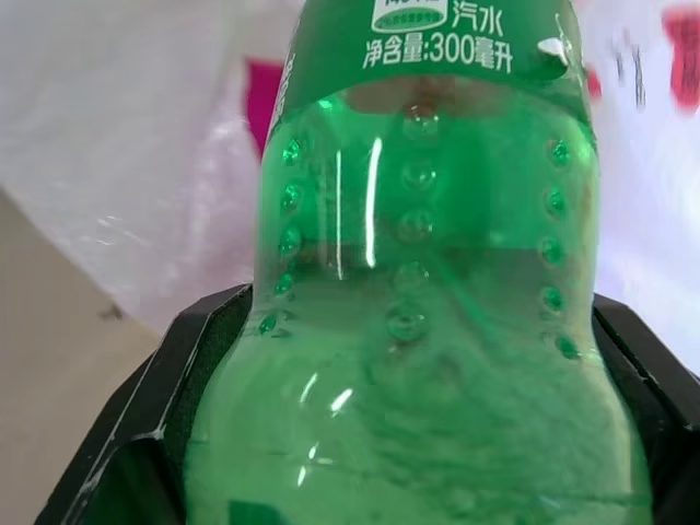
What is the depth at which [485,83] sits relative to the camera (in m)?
0.066

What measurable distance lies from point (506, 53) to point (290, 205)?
0.042m

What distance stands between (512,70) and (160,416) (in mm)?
74

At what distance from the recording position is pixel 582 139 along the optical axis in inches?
2.86

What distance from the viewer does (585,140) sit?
0.241 ft

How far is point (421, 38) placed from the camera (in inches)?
2.65

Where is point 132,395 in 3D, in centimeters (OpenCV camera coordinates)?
(-3.1, 2.0, 6.3)

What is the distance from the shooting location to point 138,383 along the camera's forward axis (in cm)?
6.5

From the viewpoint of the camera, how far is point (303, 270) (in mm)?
70

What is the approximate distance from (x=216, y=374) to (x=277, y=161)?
3.8 cm

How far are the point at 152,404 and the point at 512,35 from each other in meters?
0.079

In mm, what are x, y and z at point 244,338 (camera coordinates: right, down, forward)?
(-16, 12, 69)

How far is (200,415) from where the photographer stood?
0.065 metres

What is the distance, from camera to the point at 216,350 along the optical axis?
0.074 meters

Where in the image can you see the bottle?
(416, 275)
